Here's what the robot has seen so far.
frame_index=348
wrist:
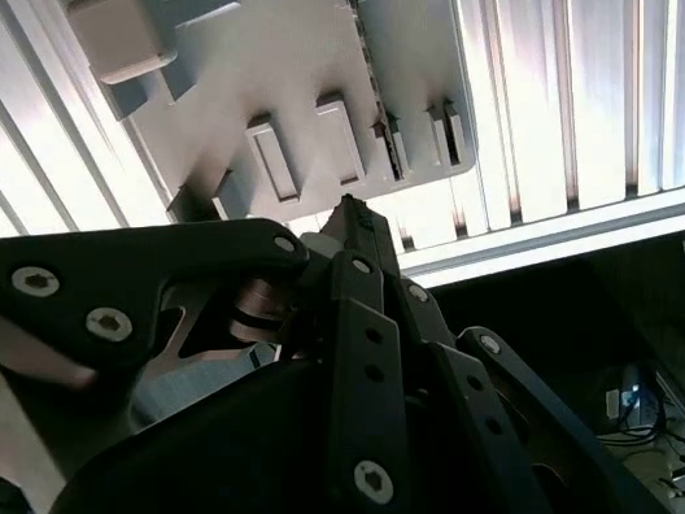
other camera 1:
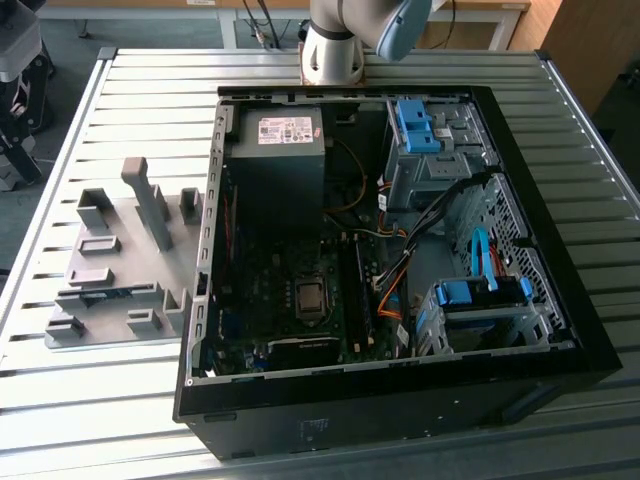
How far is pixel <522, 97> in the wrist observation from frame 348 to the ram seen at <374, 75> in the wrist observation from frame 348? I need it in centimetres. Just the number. 9.6
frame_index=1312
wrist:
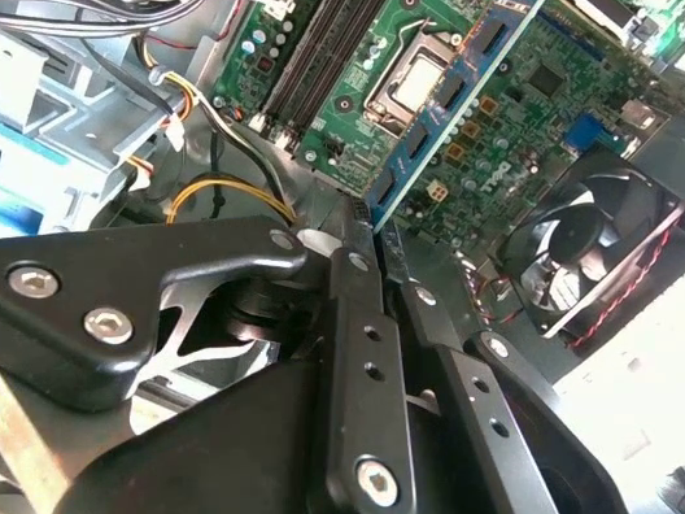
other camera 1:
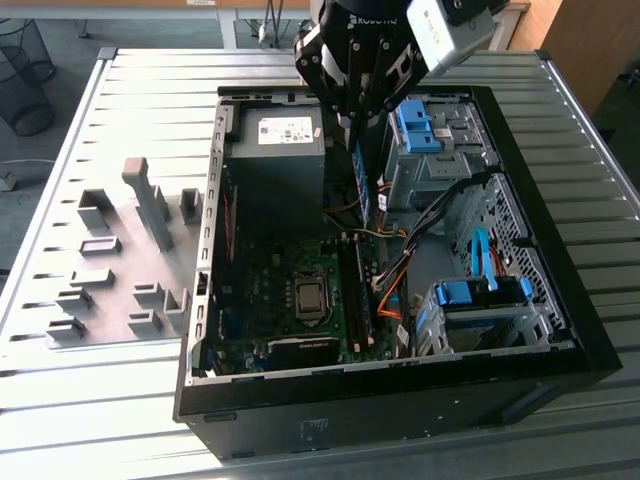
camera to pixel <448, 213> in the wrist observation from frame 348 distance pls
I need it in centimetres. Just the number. 37.4
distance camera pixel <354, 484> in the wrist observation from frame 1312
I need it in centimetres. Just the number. 6.3
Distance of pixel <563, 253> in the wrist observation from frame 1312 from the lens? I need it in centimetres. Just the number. 29.3
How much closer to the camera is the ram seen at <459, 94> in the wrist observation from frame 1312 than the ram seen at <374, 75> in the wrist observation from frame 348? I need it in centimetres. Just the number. 16.6
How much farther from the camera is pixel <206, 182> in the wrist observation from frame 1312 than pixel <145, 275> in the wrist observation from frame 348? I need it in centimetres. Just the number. 25.3
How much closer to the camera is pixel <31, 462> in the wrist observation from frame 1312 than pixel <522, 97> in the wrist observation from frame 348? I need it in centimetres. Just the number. 26.4
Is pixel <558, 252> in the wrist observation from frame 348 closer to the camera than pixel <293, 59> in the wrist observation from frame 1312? nope
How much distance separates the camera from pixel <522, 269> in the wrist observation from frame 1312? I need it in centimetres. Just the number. 32.5
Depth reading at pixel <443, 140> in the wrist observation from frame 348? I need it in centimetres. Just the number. 31.5
